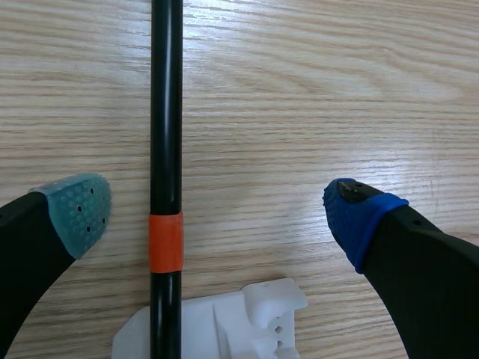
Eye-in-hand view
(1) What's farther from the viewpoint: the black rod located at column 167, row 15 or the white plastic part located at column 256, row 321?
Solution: The white plastic part.
